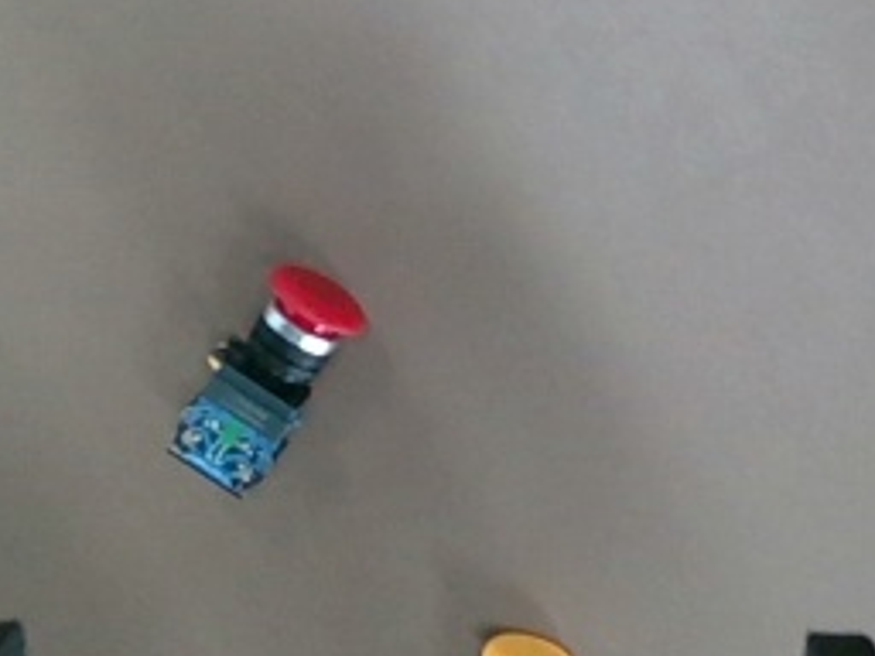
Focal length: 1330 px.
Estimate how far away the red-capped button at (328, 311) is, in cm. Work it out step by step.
Real size ≈ 3.8 cm
Endpoints: (272, 274), (360, 333)
Size in pixels = √((360 - 272)² + (333 - 274)²) = 106 px
Distance = focal length × real size / size in pixels = 1330 × 3.8 / 106 = 47.7 cm
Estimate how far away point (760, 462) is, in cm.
49.0
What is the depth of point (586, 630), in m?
0.498
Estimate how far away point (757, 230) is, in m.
0.482
